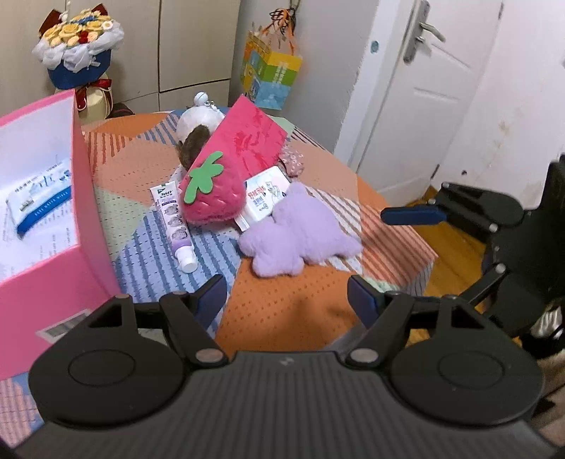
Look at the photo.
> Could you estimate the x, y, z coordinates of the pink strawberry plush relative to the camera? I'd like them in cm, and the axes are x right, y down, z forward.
-6.0, -2.4, 21.3
